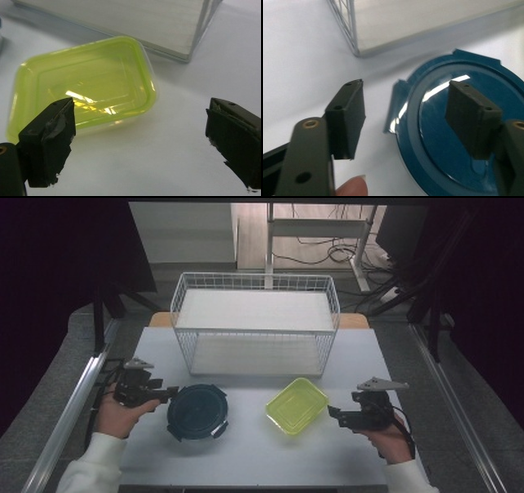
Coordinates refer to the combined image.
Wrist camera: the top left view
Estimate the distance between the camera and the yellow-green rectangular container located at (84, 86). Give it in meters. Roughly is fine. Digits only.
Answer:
0.20
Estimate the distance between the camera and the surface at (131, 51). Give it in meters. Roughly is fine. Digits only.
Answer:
0.21
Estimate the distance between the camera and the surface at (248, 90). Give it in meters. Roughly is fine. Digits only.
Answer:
0.23
